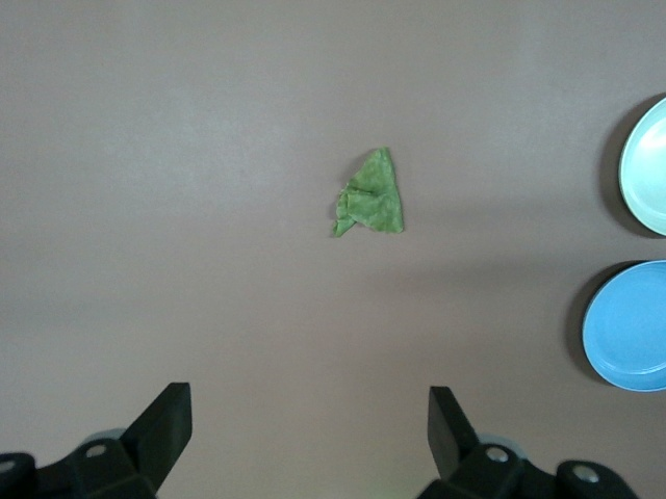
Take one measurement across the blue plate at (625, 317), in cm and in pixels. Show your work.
Real size ≈ 17.8 cm
Edge pixels: (624, 270), (624, 388)
Apparent size = 388 − 270 = 118 px
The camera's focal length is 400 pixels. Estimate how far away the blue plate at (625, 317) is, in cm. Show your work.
Distance = focal length × real size / apparent size = 400 × 17.8 / 118 = 60.3 cm
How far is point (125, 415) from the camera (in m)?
0.632
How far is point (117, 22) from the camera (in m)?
0.527
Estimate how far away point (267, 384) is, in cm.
61.8
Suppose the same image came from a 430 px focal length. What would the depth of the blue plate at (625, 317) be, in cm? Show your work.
Distance = focal length × real size / apparent size = 430 × 17.8 / 118 = 64.9 cm
